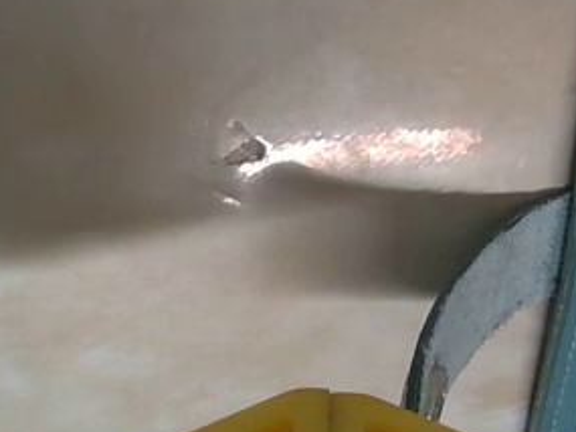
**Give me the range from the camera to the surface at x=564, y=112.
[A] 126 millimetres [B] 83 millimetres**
A

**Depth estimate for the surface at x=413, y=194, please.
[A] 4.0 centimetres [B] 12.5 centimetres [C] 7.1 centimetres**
B

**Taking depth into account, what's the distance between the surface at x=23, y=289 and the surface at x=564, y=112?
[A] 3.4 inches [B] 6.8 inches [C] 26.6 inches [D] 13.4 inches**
A

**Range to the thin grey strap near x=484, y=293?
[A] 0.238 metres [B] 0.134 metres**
B

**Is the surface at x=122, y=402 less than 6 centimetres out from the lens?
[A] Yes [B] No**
B

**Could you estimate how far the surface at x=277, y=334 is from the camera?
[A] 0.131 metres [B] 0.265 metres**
A

